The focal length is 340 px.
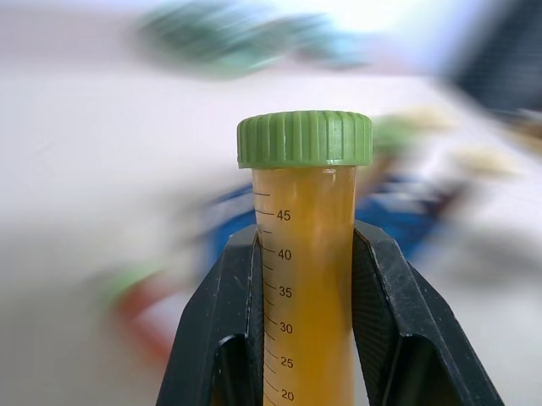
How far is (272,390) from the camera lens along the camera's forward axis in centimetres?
9.1

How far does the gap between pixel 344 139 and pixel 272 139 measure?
0.63 inches

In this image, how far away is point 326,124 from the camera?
0.073 meters

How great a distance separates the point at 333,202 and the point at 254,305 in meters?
0.029

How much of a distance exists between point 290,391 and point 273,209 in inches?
1.95

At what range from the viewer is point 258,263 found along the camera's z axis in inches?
3.26

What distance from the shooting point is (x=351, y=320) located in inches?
3.43

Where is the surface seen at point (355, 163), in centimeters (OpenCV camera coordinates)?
(2.0, -0.9, 7.7)

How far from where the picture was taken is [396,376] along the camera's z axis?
0.202ft

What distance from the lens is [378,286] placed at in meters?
0.067

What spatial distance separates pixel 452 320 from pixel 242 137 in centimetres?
5.9

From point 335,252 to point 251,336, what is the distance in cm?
3.0

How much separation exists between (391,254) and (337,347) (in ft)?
0.097

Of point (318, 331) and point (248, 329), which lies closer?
point (248, 329)

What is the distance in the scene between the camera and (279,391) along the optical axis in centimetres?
9.0

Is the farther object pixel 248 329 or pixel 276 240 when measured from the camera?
pixel 276 240

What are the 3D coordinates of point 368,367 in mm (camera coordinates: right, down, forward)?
(21, 36, 72)

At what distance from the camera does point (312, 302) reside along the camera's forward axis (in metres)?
0.081

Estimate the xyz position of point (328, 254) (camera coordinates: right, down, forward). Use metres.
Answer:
(0.014, 0.012, 0.080)

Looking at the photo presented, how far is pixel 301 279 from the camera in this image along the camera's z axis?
81 millimetres
